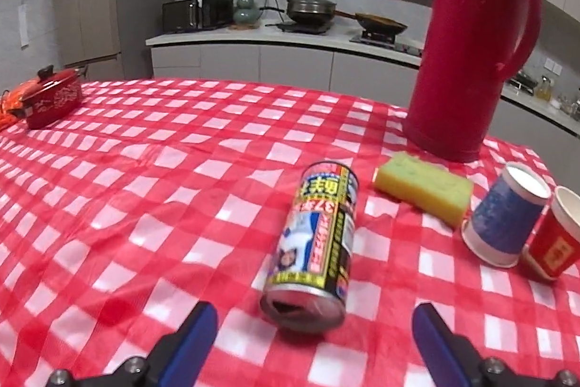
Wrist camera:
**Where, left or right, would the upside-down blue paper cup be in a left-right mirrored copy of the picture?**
Left.

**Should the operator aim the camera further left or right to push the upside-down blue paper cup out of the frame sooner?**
Left.

